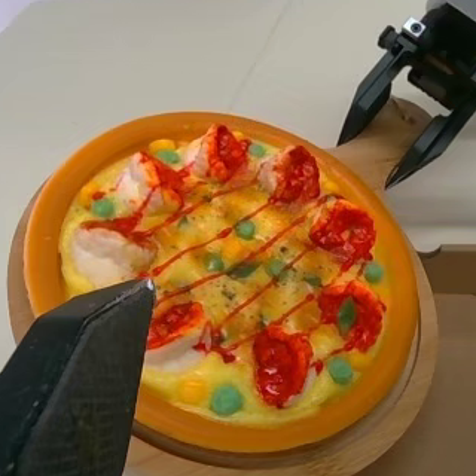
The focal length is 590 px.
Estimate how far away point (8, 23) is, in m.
0.774
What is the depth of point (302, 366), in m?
0.213
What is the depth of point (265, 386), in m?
0.209
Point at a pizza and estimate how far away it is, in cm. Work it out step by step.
Pixel: (265, 264)
Edge pixels: (136, 152), (339, 399)
Apparent size = √((339 - 136)² + (399 - 152)²) = 320 px
Physical size ≈ 13.3 cm
Depth = focal length × physical size / apparent size = 590 × 13.3 / 320 = 24.5 cm
